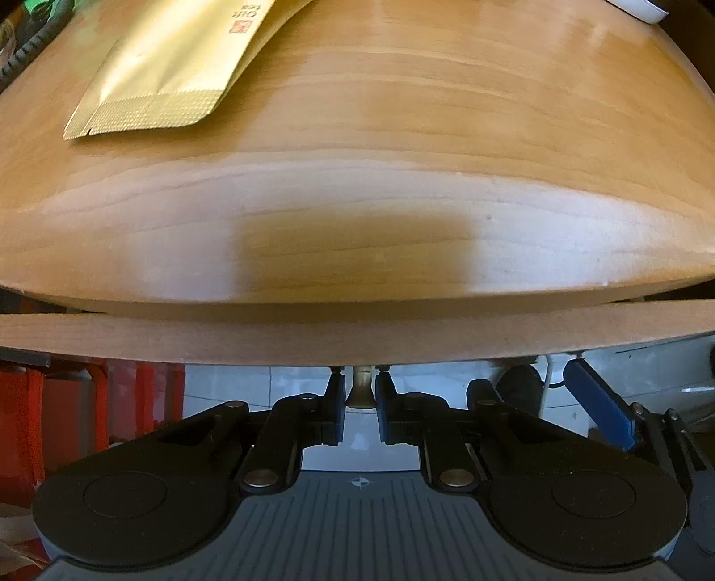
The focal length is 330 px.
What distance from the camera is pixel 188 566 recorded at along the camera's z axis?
0.034 meters

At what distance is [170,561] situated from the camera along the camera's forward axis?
0.033 m
